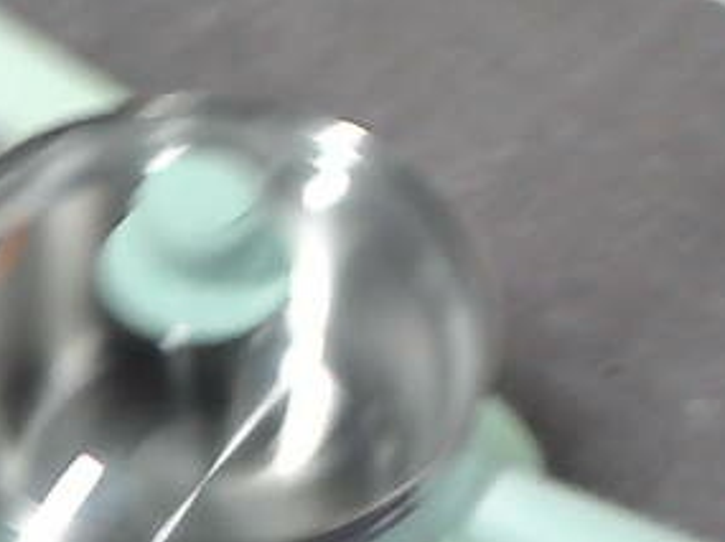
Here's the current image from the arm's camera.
<question>Under 0.14 m from the camera, the spot at pixel (100,151)?</question>
<answer>Nope.</answer>
<question>Under 2 m from the camera, the spot at pixel (405,1)?</question>
<answer>Yep.</answer>
<question>Under 0.1 m from the camera, the spot at pixel (204,304)?</question>
<answer>Nope.</answer>
<question>Under 1 m from the camera, the spot at pixel (601,136)?</question>
<answer>Yep.</answer>
<question>Under 0.7 m from the camera, the spot at pixel (334,136)?</question>
<answer>Yep.</answer>
<question>Under 0.97 m from the camera, the spot at pixel (693,80)?</question>
<answer>Yep.</answer>
<question>What's the depth of the spot at pixel (573,75) in this frame?</question>
<answer>Approximately 0.628 m.</answer>
<question>How far is the spot at pixel (573,75) located from the spot at pixel (100,151)?</question>
<answer>Roughly 0.355 m.</answer>
